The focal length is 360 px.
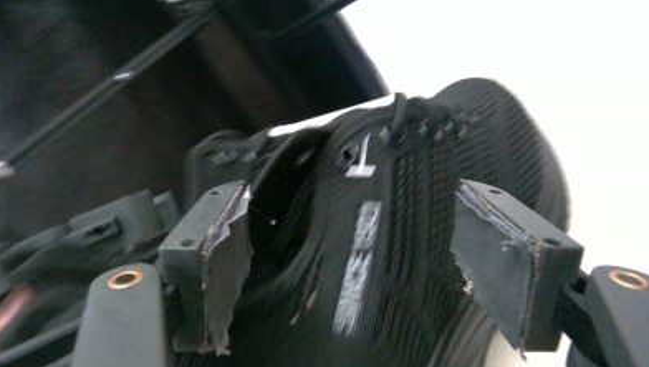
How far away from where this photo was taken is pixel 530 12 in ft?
2.051

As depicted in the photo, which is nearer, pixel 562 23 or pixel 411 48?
pixel 562 23

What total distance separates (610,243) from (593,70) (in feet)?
0.913

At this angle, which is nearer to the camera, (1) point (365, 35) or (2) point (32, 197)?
(1) point (365, 35)

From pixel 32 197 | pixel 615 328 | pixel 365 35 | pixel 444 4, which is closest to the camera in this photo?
pixel 615 328

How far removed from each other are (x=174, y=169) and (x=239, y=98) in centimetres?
31.4

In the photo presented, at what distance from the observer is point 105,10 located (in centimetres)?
104.0

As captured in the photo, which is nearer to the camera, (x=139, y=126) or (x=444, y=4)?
(x=444, y=4)

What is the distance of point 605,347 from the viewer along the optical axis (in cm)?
6.1

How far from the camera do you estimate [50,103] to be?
37.62 inches

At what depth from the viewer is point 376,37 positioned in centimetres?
75.5

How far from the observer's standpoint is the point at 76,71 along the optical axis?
996 mm

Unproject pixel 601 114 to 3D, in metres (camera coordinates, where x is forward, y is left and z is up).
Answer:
(0.434, -0.334, 0.083)

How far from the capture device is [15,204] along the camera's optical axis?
92.9 centimetres

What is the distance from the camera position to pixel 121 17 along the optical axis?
106.3 centimetres

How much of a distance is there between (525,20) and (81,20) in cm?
111.9

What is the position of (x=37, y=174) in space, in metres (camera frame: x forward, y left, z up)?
(0.950, 0.771, 0.024)

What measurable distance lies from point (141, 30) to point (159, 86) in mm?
179

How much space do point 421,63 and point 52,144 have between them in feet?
3.200

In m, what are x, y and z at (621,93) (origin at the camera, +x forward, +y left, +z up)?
(0.438, -0.361, 0.110)

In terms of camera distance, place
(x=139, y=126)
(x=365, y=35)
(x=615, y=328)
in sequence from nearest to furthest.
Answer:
(x=615, y=328), (x=365, y=35), (x=139, y=126)

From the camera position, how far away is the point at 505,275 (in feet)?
0.283
